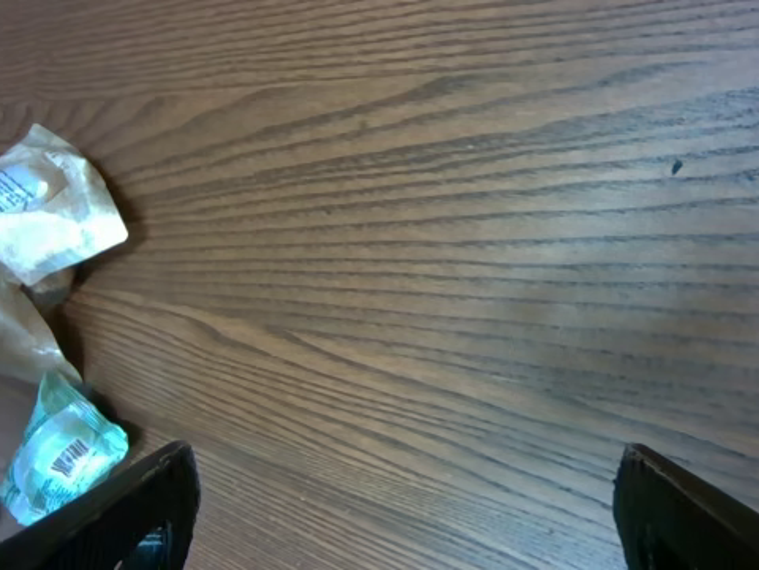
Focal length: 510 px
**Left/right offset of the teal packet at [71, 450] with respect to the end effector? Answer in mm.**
left 204

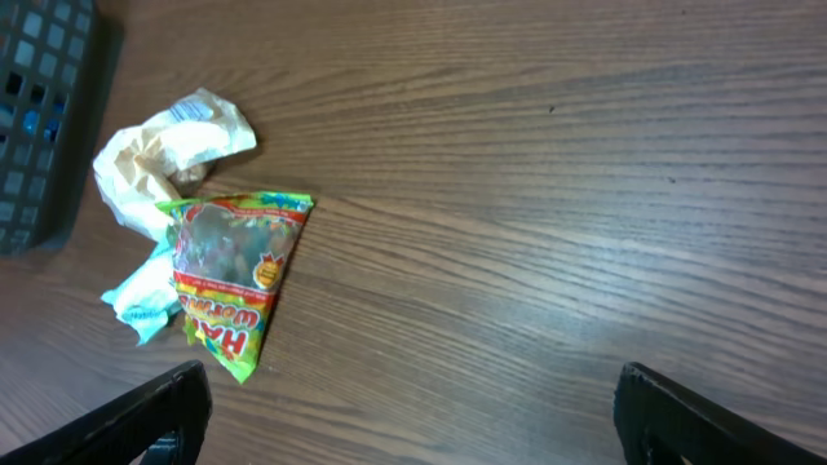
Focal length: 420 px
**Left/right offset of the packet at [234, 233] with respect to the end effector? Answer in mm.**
left 154

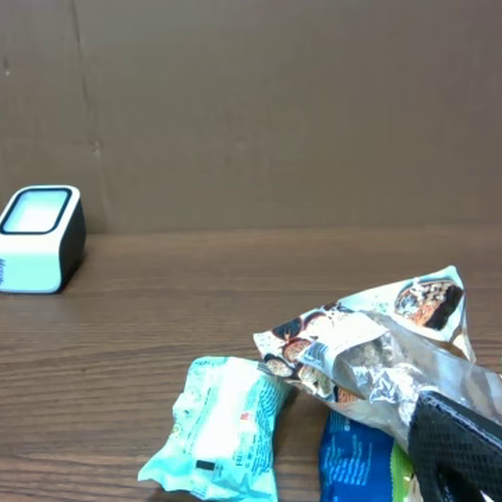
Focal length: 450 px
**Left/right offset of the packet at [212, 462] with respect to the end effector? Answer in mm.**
right 13

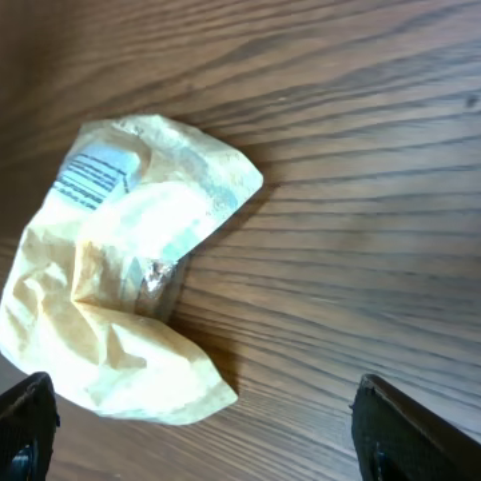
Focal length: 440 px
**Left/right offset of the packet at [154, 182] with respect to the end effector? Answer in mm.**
left 22

